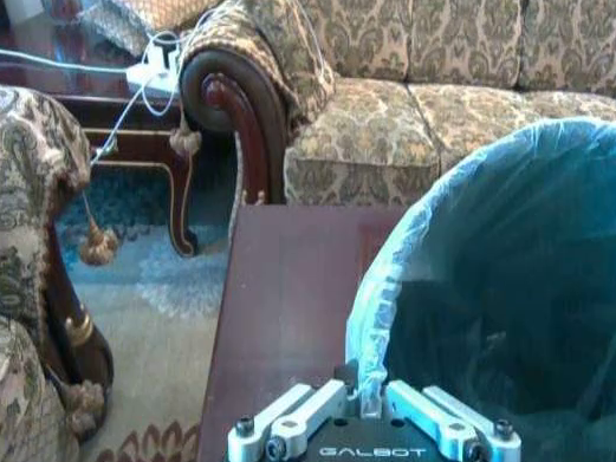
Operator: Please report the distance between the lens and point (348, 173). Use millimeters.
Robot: 1272 mm
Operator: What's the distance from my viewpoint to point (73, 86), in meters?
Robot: 1.369 m
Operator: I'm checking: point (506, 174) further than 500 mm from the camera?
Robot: no
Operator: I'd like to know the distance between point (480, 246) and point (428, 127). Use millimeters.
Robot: 1236 mm
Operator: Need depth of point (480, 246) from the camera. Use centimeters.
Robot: 26.5 cm
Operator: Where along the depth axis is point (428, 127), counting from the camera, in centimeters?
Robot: 141.7 cm
